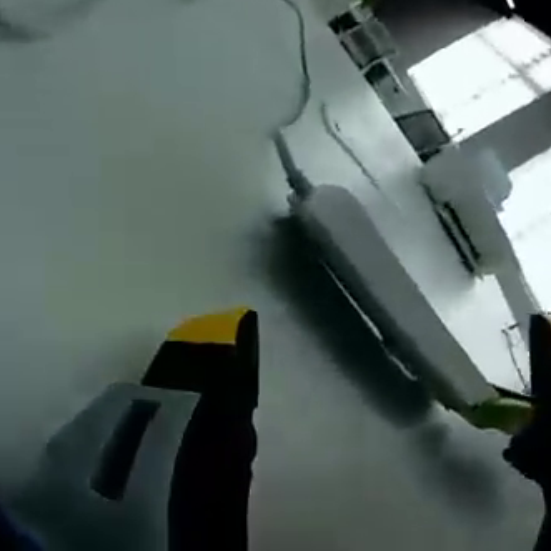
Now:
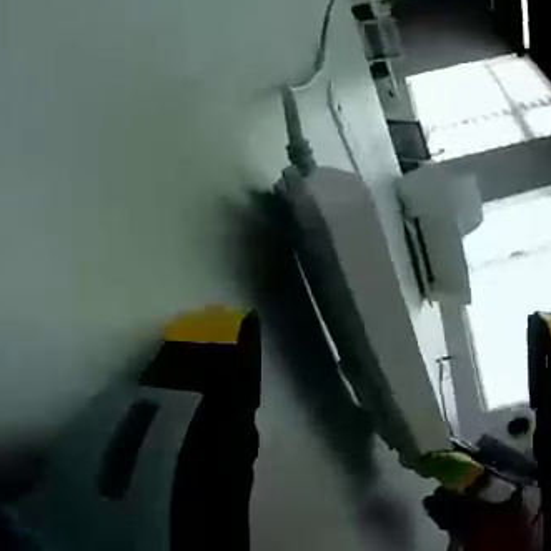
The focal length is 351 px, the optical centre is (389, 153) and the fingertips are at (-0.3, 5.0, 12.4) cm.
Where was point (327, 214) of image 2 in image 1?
[331, 227]
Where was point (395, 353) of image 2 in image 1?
[424, 333]
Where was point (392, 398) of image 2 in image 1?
[432, 367]
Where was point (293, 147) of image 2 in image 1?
[290, 177]
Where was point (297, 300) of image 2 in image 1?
[335, 299]
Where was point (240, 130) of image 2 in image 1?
[251, 170]
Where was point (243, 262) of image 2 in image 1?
[276, 275]
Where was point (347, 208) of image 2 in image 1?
[347, 219]
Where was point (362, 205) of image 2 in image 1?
[358, 214]
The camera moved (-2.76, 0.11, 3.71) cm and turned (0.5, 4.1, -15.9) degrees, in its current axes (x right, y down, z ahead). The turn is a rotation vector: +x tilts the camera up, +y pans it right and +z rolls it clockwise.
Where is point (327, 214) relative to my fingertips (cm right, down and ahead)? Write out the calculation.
In image 1: (331, 227)
Lens distortion: small
Without the rotation = (331, 227) rotated by (-0.5, -4.1, 15.9) degrees = (286, 209)
Disparity in x = 286 - 327 = -41 px
Pixels from centre = 286 - 389 = -103 px
Depth = (focal length · move right - pixels from centre · move ahead) / disparity = (351 · (-2.76) - (-103) · 3.71) / (-41) = (-968.76 - (-382.13)) / (-41) = -586.63 / (-41) = 14.3 cm
Right of the camera = (x - centre x) · depth / focal length = (327 - 389) · 14.3 / 351 = -2.5 cm
Down from the camera = (y - centre y) · depth / focal length = (214 - 153) · 14.3 / 351 = 2.5 cm
From the fingertips = (right, down, depth) - fingertips = (-2.5, 2.5, 14.3) - (-0.3, 5.0, 12.4) = (-2.2, -2.5, 1.9) cm
Between the fingers? no
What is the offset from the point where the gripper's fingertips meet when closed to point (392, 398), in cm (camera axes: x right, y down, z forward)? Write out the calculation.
In image 1: (432, 367)
Lens distortion: too large to triangulate
Estimated depth ≈ 14.7 cm
Right of the camera ≈ 0.1 cm
Down from the camera ≈ 12.5 cm
From the fingertips = (right, down, depth) - fingertips = (0.1, 12.5, 14.7) - (-0.3, 5.0, 12.4) = (0.4, 7.5, 2.3) cm
Between the fingers? no
